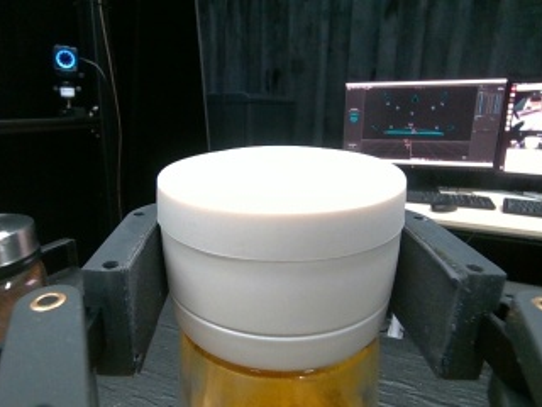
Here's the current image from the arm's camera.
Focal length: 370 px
In this image, the depth of the white-lidded jar located at (282, 255) is roughly 0.066 metres.
The point at (224, 384) sits 0.076 metres from the camera.
In this image, the depth of the point at (273, 56) is roughly 1.989 metres.
The point at (514, 211) lies at roughly 1.295 metres from the camera.
The photo places the point at (466, 82) at a depth of 1.502 metres.
Measured in 3D, the distance from the white-lidded jar located at (282, 255) to the point at (514, 211) is 1.471 metres.
Of the two, the point at (314, 39) and the point at (415, 262), the one nearest the camera is the point at (415, 262).
